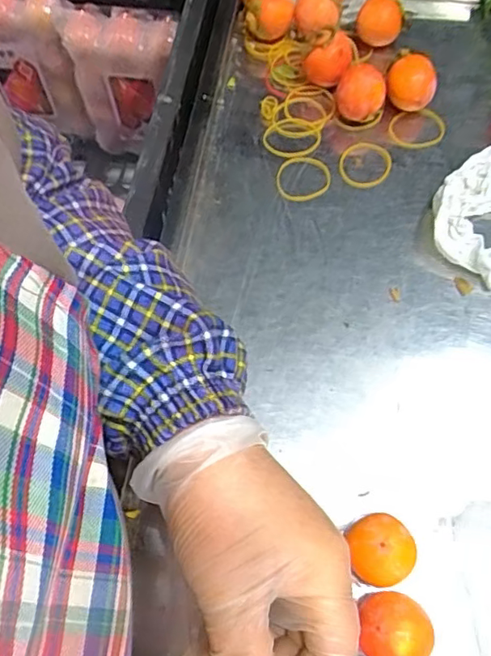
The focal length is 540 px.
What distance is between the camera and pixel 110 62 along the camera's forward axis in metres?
0.614

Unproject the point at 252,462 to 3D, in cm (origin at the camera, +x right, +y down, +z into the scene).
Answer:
(0.3, 5.6, 22.0)

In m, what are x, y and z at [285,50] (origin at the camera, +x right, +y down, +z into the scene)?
(0.038, -0.268, 0.564)

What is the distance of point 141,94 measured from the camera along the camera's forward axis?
25.21 inches

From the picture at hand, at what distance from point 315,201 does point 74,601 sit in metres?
0.381

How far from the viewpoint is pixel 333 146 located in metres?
0.519

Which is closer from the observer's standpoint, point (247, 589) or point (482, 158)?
point (247, 589)

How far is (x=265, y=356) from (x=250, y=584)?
0.741ft

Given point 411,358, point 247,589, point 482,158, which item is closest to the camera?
point 247,589

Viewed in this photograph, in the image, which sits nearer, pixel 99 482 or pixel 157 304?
pixel 99 482

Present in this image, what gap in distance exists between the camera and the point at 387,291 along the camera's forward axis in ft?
1.443

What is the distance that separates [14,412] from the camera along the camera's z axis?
148 mm

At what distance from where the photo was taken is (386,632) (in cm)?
28.0

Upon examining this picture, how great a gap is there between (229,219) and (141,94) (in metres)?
0.263

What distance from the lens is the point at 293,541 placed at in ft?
0.675

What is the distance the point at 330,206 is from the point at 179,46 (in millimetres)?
177

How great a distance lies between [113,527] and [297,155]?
394 millimetres

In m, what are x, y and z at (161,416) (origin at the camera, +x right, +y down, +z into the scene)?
(-0.036, 0.038, 0.229)

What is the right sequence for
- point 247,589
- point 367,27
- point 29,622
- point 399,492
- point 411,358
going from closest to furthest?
point 29,622
point 247,589
point 399,492
point 411,358
point 367,27

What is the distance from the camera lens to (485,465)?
36.4 cm

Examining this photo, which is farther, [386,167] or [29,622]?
[386,167]

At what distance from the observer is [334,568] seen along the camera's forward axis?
206 mm

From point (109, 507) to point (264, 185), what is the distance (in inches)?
13.83
